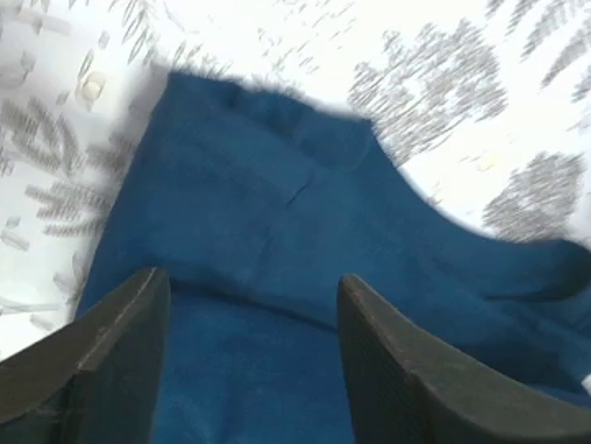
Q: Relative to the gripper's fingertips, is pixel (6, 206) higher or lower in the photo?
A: higher
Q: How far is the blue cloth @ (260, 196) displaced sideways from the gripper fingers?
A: 3 mm to the right
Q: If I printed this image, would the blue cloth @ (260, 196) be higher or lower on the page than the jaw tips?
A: higher
